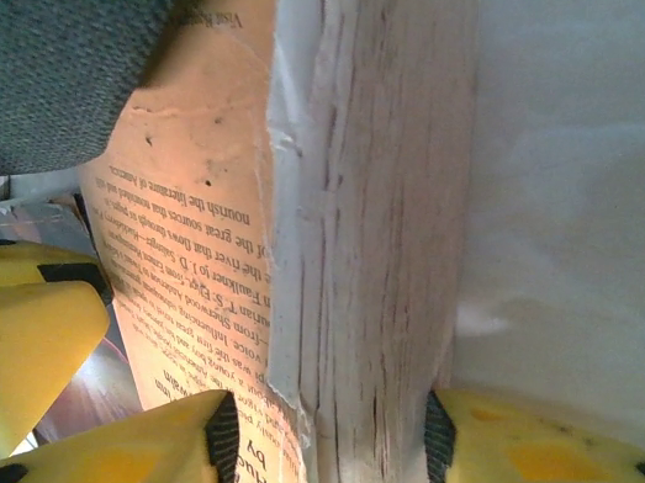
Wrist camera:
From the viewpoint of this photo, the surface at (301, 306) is 70 mm away.
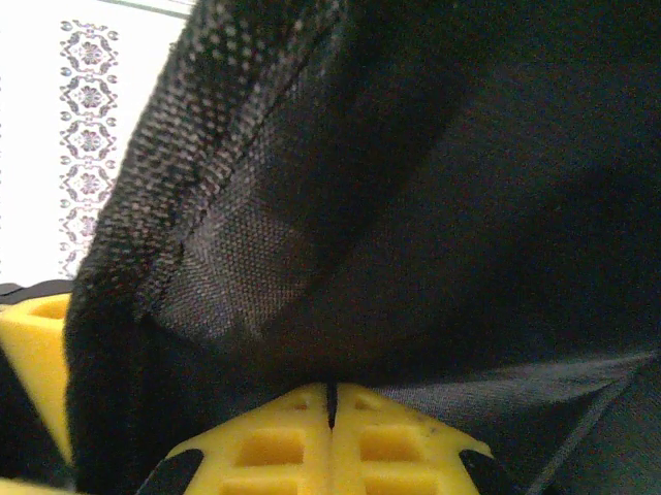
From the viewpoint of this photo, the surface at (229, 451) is 64 mm away.
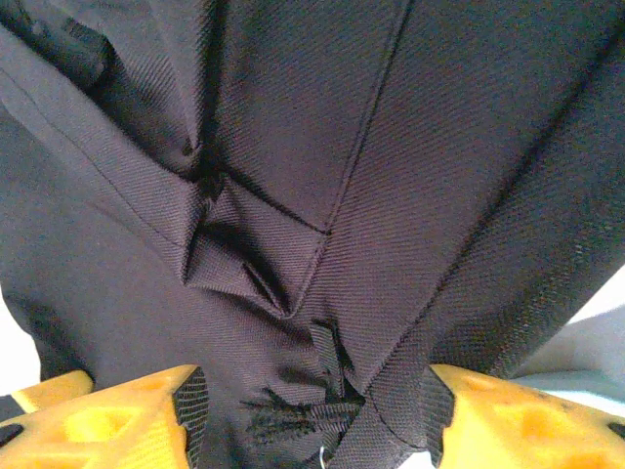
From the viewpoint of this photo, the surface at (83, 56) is 164 mm away.
